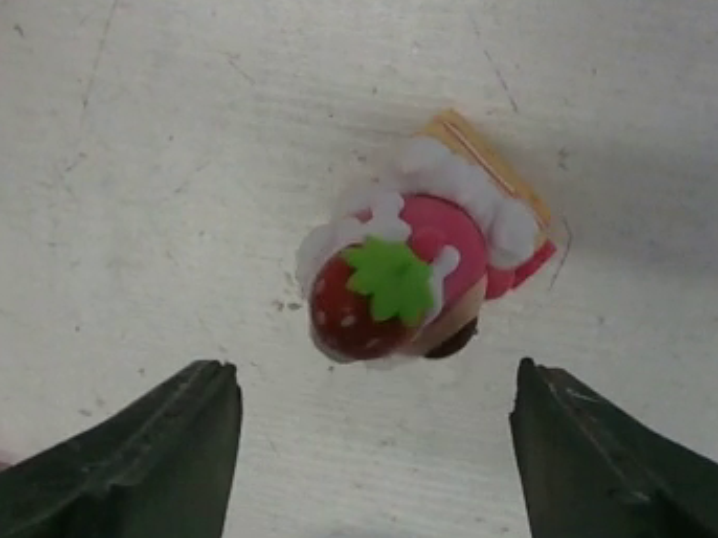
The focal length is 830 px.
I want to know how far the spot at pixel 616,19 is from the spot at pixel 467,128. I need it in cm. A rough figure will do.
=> Approximately 4 centimetres
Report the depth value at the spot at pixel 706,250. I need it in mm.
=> Approximately 196 millimetres
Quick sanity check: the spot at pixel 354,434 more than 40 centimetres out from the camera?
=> No
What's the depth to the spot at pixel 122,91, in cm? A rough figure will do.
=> Approximately 22 centimetres
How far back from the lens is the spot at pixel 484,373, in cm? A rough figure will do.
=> Approximately 22 centimetres
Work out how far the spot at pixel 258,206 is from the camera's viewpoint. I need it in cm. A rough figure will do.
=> Approximately 22 centimetres
